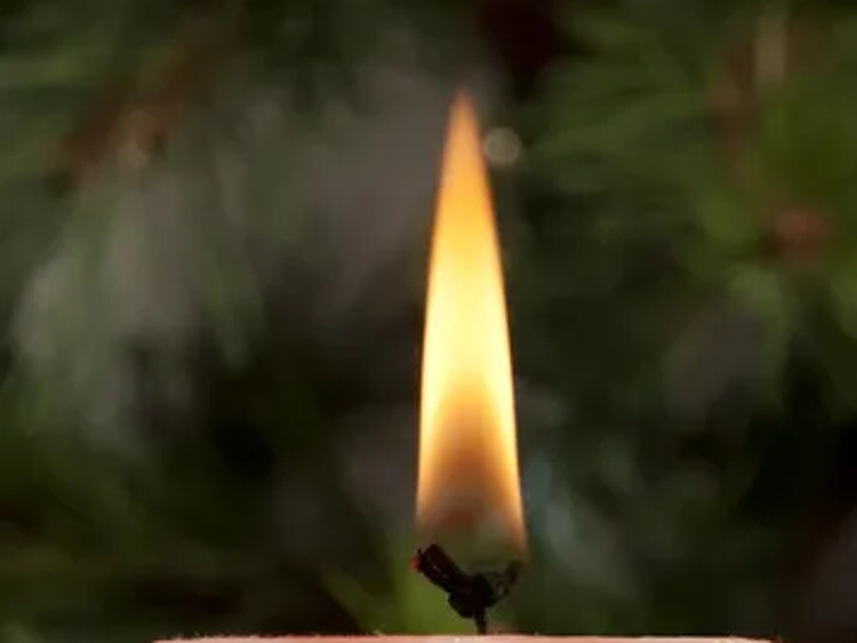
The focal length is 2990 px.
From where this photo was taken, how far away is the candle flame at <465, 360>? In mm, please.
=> 319 mm.
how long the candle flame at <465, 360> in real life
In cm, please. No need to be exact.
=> 5 cm.
